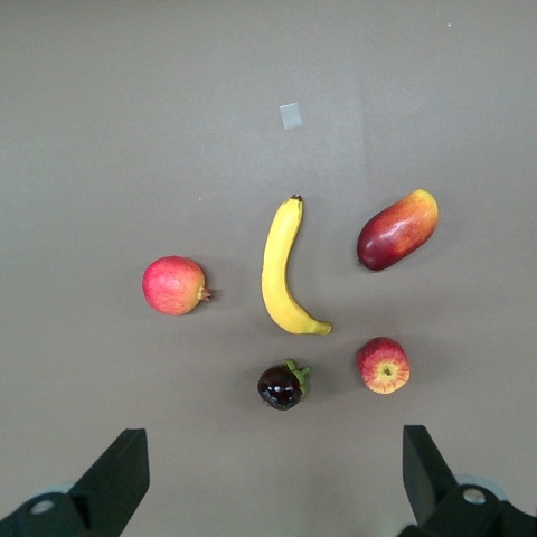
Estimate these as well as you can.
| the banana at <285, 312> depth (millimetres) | 572 |
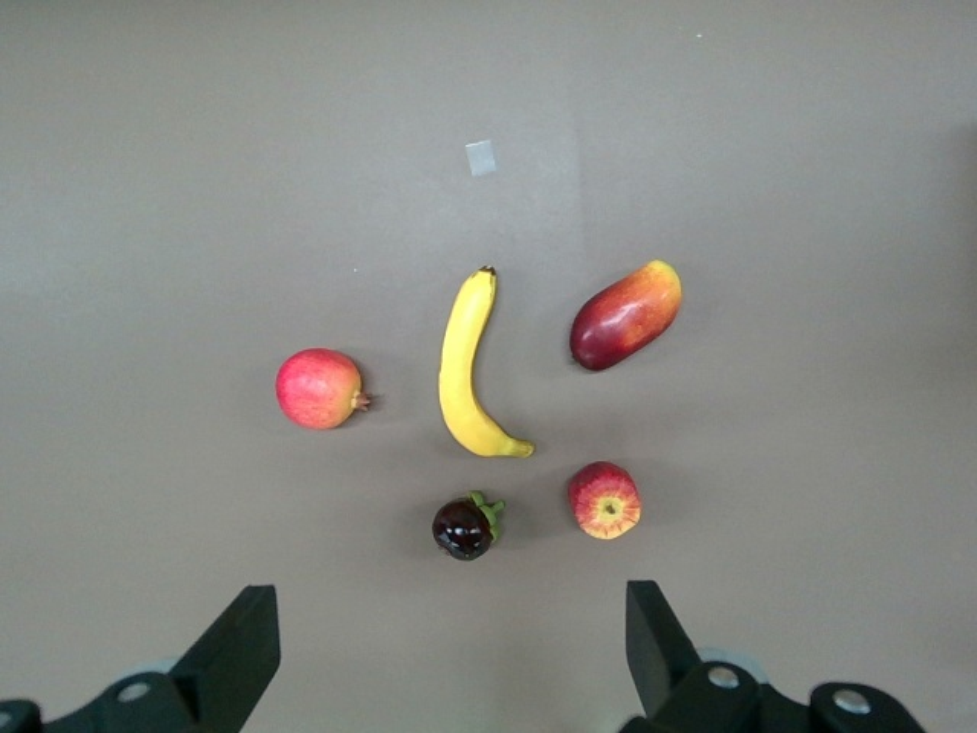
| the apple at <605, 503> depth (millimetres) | 539 |
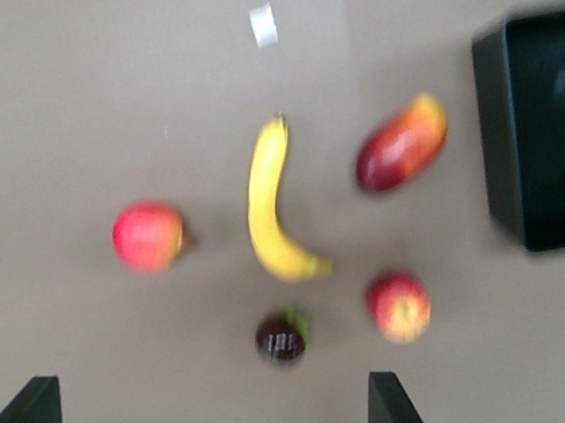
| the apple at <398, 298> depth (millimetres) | 563 |
